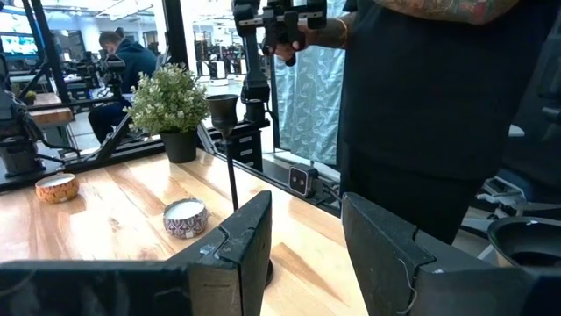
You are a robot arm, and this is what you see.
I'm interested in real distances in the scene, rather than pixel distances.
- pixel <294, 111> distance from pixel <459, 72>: 246.6 centimetres.
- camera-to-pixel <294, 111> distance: 288.4 centimetres.
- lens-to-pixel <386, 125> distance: 55.0 centimetres.
